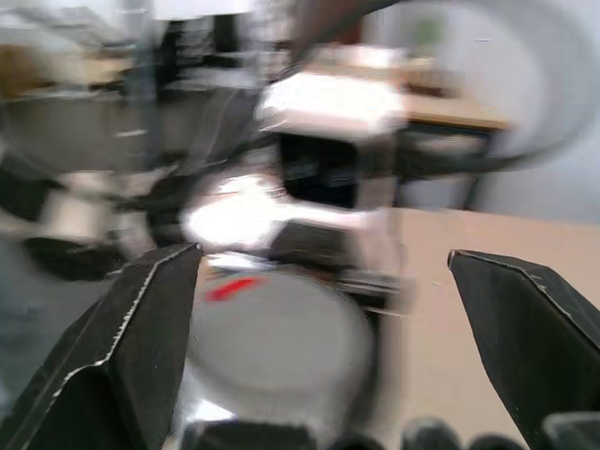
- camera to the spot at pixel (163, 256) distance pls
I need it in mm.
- 82 mm
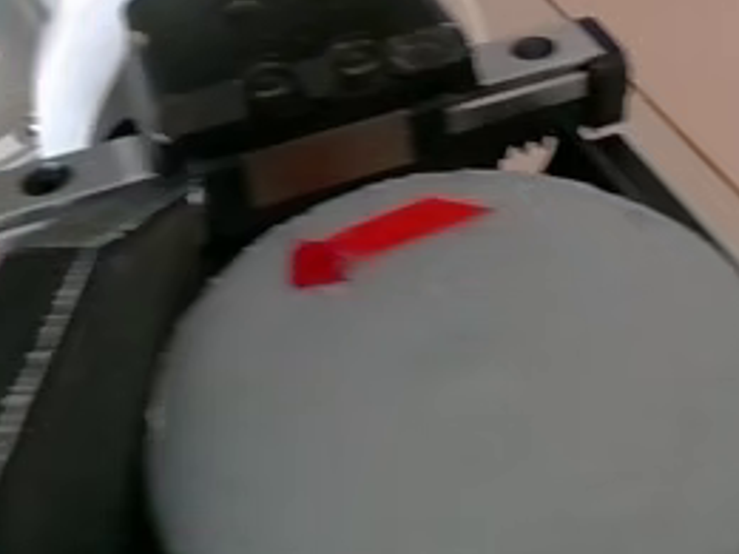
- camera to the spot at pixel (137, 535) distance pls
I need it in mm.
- 82 mm
